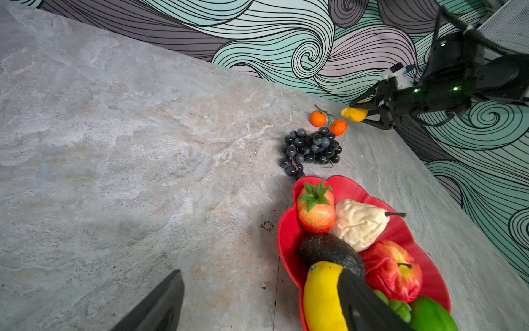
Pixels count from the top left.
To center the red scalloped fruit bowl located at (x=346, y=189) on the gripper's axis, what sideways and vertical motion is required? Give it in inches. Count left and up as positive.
[-5.8, -3.4]
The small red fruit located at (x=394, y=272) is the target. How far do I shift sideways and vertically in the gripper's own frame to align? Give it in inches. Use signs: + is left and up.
[-6.2, -4.5]
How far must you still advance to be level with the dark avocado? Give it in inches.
3.9
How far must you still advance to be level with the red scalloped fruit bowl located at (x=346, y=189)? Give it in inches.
8.2
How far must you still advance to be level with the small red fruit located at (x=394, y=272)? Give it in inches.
3.2
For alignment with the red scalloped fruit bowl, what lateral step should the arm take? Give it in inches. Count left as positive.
-5.8
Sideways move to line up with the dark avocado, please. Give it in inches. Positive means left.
-3.0
